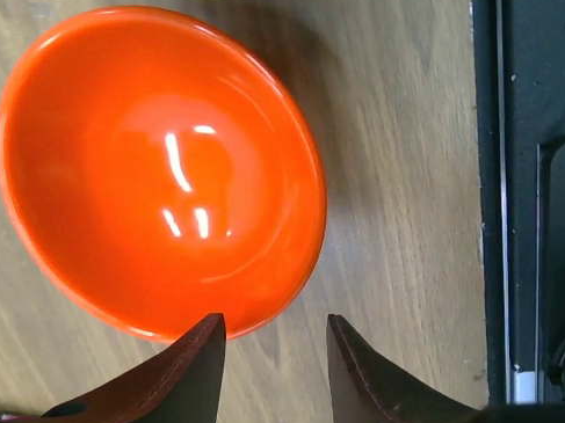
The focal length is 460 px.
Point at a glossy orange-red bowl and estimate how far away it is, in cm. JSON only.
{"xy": [160, 175], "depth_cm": 18.4}
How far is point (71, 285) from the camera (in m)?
0.166
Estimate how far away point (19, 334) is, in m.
0.266
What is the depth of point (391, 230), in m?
0.195
